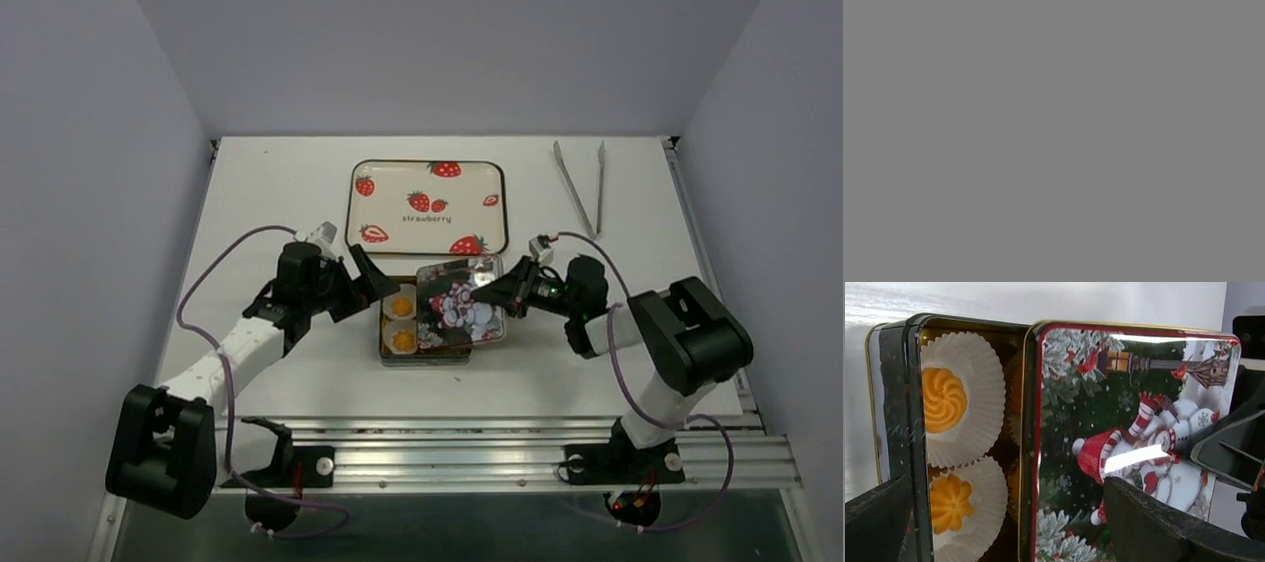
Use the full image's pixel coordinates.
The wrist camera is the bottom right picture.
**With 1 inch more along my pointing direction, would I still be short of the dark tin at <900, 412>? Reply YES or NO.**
YES

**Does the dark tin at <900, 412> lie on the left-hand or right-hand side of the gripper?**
Left

